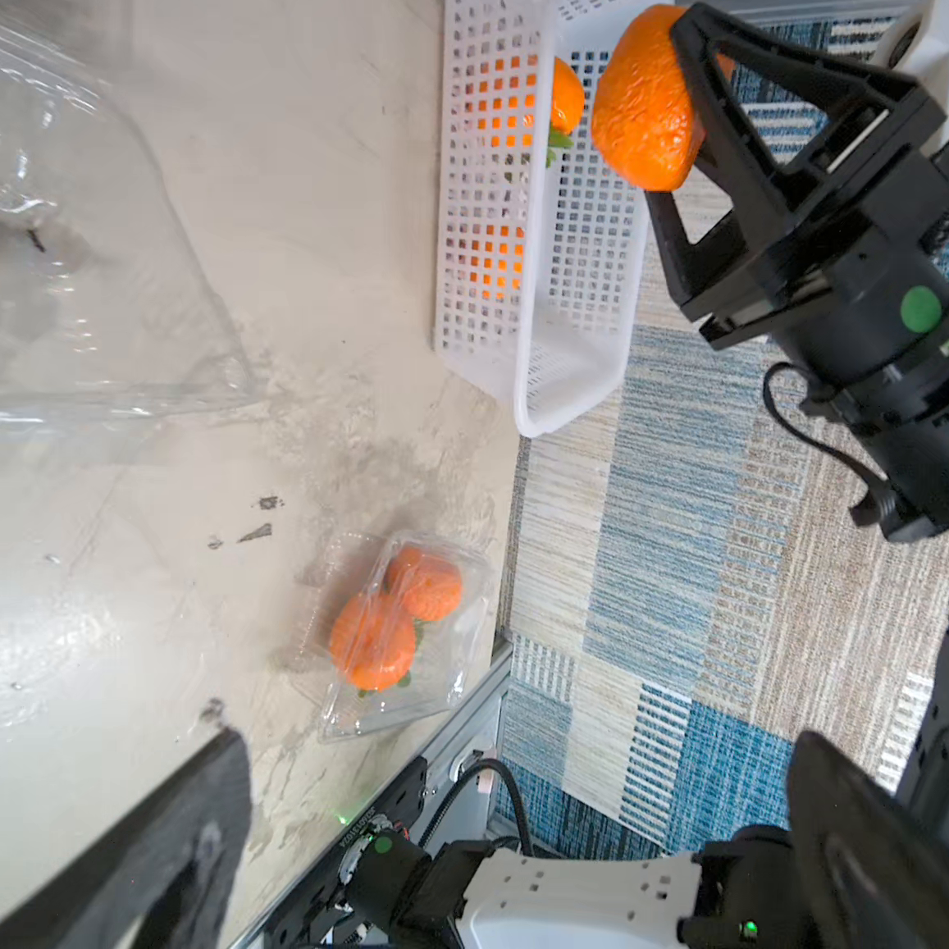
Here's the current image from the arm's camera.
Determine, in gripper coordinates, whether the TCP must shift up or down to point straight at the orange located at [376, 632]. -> Down
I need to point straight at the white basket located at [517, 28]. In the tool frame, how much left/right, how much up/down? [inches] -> Left by 0.1 inches, then up by 5.9 inches
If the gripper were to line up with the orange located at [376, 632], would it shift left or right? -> Left
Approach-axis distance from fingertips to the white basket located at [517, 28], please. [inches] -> 13.8 inches
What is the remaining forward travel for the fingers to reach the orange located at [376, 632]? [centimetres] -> 22.0 centimetres
